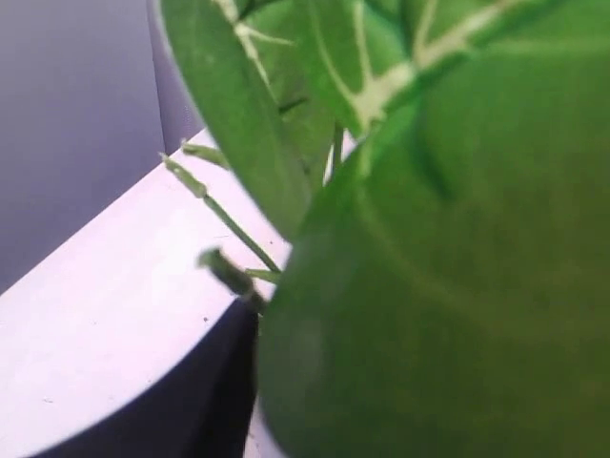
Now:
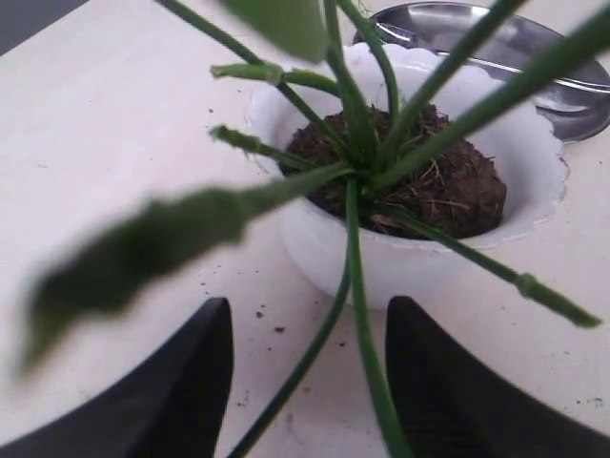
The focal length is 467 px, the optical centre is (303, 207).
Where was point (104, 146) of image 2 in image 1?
[105, 371]
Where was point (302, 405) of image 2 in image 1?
out of view
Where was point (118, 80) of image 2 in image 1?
[120, 297]
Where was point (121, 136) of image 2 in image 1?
[121, 359]
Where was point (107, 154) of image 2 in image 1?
[108, 380]
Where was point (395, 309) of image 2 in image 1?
on the gripper
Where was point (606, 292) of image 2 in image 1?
out of view
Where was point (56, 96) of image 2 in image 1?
[63, 322]
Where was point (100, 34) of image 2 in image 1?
[105, 251]
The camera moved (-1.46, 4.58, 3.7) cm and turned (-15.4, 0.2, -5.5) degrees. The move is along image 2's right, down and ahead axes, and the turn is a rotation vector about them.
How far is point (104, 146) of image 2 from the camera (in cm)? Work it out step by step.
In image 1: (105, 371)
Lens distortion: small
With the camera's turn undone = (105, 371) rotated by (15.4, -0.2, 5.5) degrees = (105, 221)
Parallax in y = 221 − 146 = 75 px
Pixels from centre = 221 − 207 = 14 px
Depth = (focal length × move down − pixels from centre × move ahead) ÷ parallax = (467 × 4.58 − 14 × 3.7) ÷ 75 = (2138.86 − 51.8) ÷ 75 = 2087.06 ÷ 75 = 27.8 cm
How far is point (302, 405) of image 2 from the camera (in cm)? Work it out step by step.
In image 1: out of view, so can't triangulate
Estimated depth ≈ 19.4 cm
